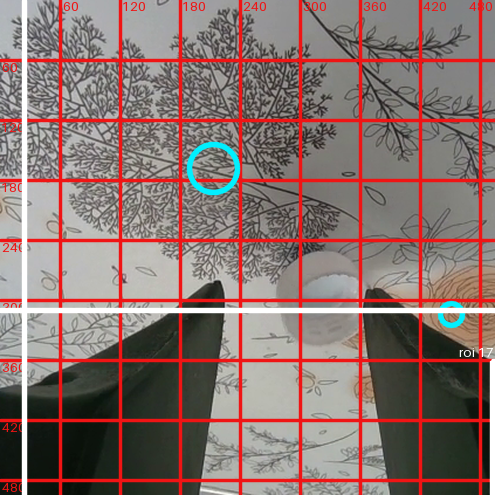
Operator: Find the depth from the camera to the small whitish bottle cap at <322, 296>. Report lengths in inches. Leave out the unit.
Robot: 6.2
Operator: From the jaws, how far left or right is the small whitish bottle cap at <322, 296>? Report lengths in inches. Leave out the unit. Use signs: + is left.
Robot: -0.4
